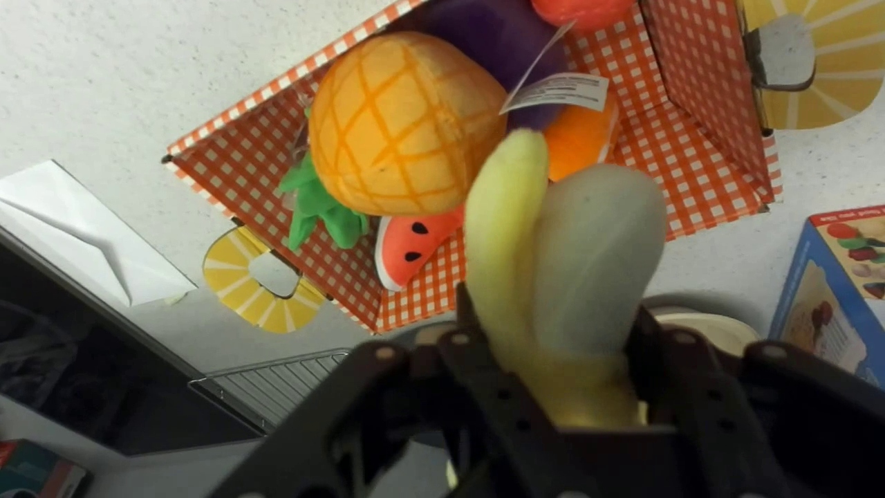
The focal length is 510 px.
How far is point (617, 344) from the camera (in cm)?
13.7
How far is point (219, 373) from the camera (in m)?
0.621
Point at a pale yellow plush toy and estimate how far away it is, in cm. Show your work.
Pixel: (563, 241)
Edge pixels: (467, 268), (642, 292)
Apparent size = sqrt((642 - 467)^2 + (292 - 268)^2) = 177 px
Real size: about 4.7 cm
Distance = focal length * real size / apparent size = 510 * 4.7 / 177 = 13.5 cm
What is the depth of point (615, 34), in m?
0.291
